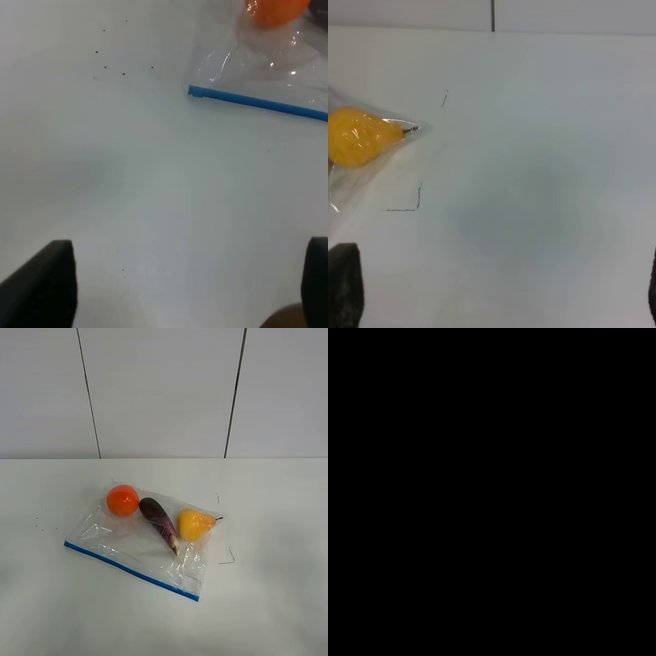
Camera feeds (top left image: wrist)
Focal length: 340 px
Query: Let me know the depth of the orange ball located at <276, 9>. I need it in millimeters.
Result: 446 mm
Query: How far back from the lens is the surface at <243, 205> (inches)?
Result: 13.9 in
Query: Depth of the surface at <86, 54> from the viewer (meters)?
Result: 0.435 m
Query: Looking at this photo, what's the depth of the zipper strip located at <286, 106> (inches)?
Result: 15.9 in
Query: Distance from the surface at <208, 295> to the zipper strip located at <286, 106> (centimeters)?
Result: 23.3 cm
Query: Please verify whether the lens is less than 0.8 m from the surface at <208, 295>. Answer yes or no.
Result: yes
